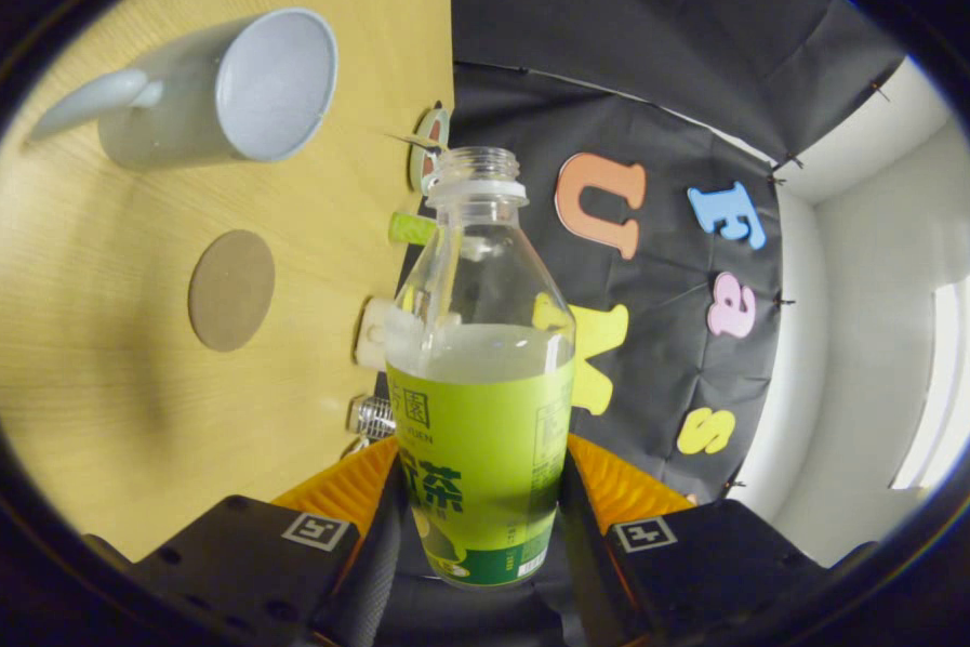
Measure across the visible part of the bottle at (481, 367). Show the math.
Physical size ≈ 5.4 cm
Edges: (387, 367), (573, 367)
Size in pixels = 573 - 387 = 186 px
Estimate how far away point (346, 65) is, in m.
0.32
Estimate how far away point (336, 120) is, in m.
0.36
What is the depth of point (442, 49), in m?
0.61
